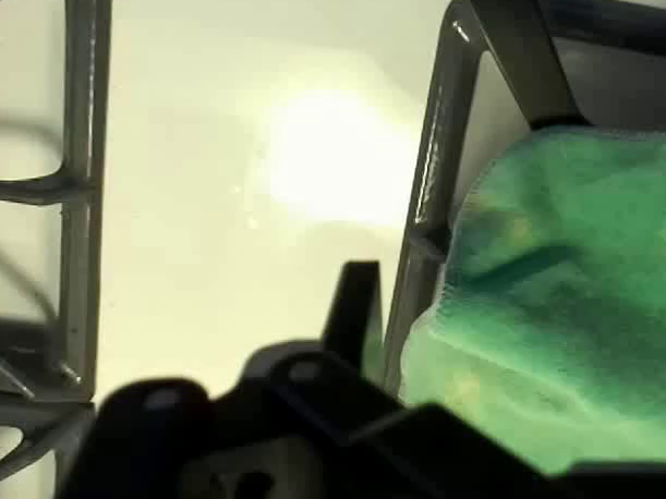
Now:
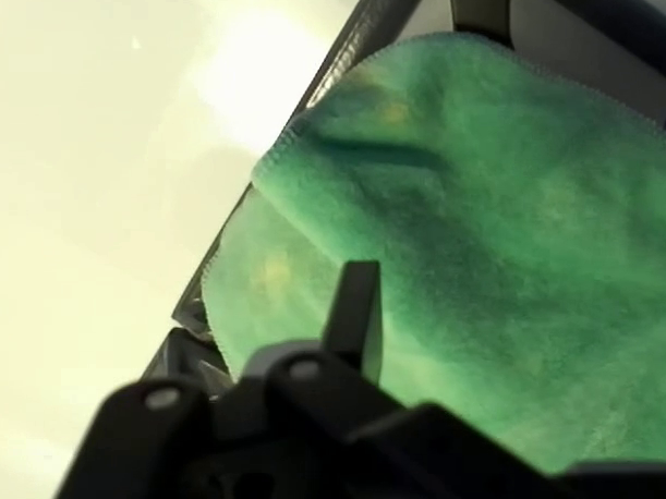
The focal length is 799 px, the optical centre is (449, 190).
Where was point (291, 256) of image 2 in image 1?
[477, 373]
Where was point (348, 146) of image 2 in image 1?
[494, 274]
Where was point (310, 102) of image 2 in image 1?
[417, 215]
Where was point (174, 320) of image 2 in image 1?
hidden
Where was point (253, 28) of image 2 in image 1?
[345, 173]
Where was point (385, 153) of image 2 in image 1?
[525, 265]
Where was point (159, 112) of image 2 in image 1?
[295, 272]
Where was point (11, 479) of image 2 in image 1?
out of view
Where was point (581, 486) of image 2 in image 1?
on the gripper
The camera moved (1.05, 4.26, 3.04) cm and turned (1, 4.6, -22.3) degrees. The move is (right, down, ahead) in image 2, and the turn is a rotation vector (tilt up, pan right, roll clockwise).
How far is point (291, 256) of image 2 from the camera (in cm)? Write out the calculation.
In image 1: (477, 373)
Lens distortion: small
Without the rotation = (477, 373) rotated by (-1, -4.6, 22.3) degrees = (340, 373)
Shift in y = 373 - 256 = 117 px
Pixels from centre = 373 - 190 = 183 px
Depth = (focal length * move down - pixels from centre * move ahead) / shift = (799 * 4.26 - 183 * 3.04) / 117 = (3403.74 - 556.32) / 117 = 2847.42 / 117 = 24.3 cm
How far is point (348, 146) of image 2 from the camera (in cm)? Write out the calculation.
In image 1: (494, 274)
Lens distortion: small
Without the rotation = (494, 274) rotated by (-1, -4.6, 22.3) degrees = (393, 286)
Shift in y = 286 - 146 = 140 px
Pixels from centre = 286 - 190 = 96 px
Depth = (focal length * move down - pixels from centre * move ahead) / shift = (799 * 4.26 - 96 * 3.04) / 140 = (3403.74 - 291.84) / 140 = 3111.9 / 140 = 22.2 cm
